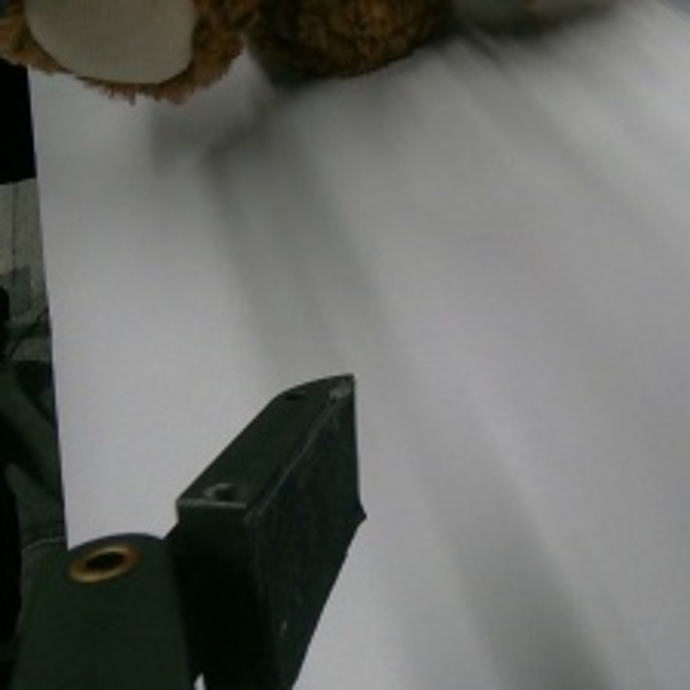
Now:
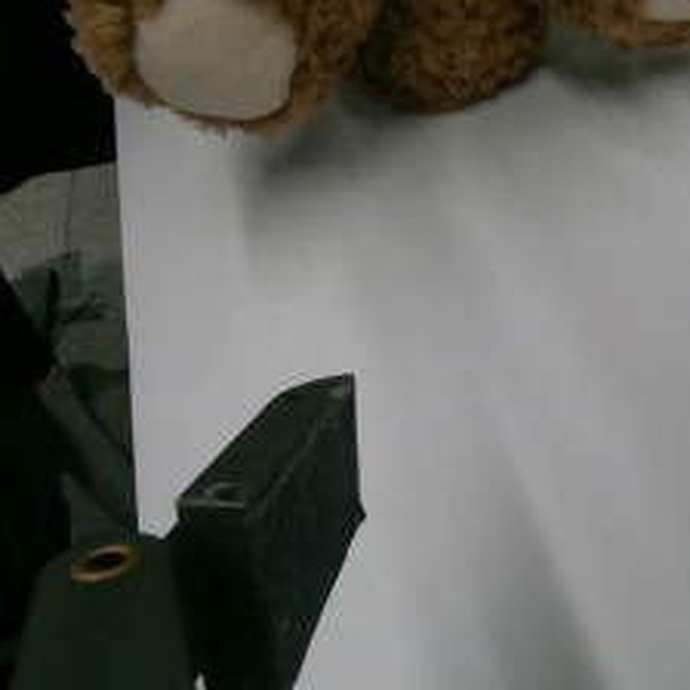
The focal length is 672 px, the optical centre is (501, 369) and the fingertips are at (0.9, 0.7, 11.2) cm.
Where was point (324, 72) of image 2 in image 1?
[226, 30]
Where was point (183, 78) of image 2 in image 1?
[82, 41]
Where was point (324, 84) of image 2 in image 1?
[228, 43]
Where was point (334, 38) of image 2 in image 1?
out of view
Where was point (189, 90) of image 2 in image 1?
[90, 54]
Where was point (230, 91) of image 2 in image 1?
[134, 54]
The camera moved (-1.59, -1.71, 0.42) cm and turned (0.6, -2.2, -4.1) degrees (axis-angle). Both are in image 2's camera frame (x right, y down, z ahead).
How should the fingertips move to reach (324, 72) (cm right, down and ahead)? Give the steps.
In image 1: (226, 30)
Lens distortion: small
Without the rotation = (226, 30) rotated by (-0.6, 2.2, 4.1) degrees = (281, 26)
Shift in y = 26 - 72 = -46 px
Pixels from centre = 26 - 369 = -343 px
Depth = (focal length * move down - pixels from centre * move ahead) / shift = (672 * (-1.71) - (-343) * 0.42) / (-46) = (-1149.12 - (-144.06)) / (-46) = -1005.06 / (-46) = 21.8 cm
Right of the camera = (x - centre x) * depth / focal length = (324 - 501) * 21.8 / 672 = -5.7 cm
Down from the camera = (y - centre y) * depth / focal length = (72 - 369) * 21.8 / 672 = -9.6 cm
From the fingertips = (right, down, depth) - fingertips = (-5.7, -9.6, 21.8) - (0.9, 0.7, 11.2) = (-6.6, -10.3, 10.6) cm
Between the fingers? no
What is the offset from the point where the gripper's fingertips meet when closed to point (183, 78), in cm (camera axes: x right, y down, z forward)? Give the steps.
In image 1: (82, 41)
Lens distortion: small
Without the rotation = (82, 41) rotated by (-0.6, 2.2, 4.1) degrees = (142, 29)
Shift in y = 29 - 78 = -49 px
Pixels from centre = 29 - 369 = -340 px
Depth = (focal length * move down - pixels from centre * move ahead) / shift = (672 * (-1.71) - (-340) * 0.42) / (-49) = (-1149.12 - (-142.8)) / (-49) = -1006.32 / (-49) = 20.5 cm
Right of the camera ~ -9.9 cm
Down from the camera ~ -9.0 cm
From the fingertips = (right, down, depth) - fingertips = (-9.9, -9.0, 20.5) - (0.9, 0.7, 11.2) = (-10.8, -9.7, 9.3) cm
Between the fingers? no
